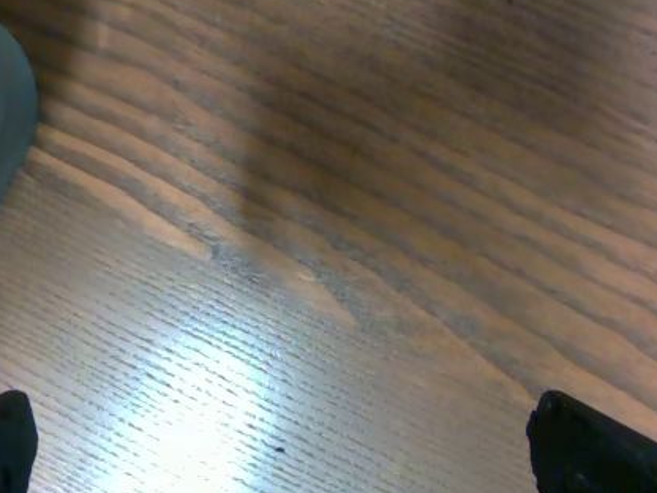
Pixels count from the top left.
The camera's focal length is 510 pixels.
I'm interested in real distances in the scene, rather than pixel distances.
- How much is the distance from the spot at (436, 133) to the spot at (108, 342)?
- about 0.147 m
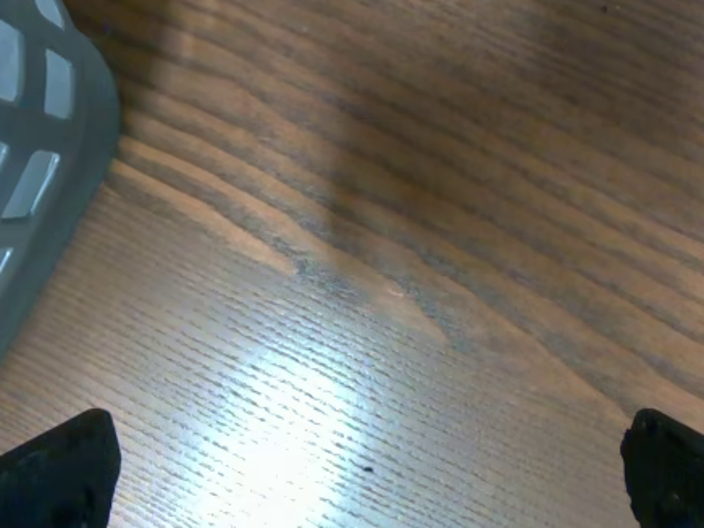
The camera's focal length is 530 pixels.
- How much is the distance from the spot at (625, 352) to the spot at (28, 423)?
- about 0.230 m
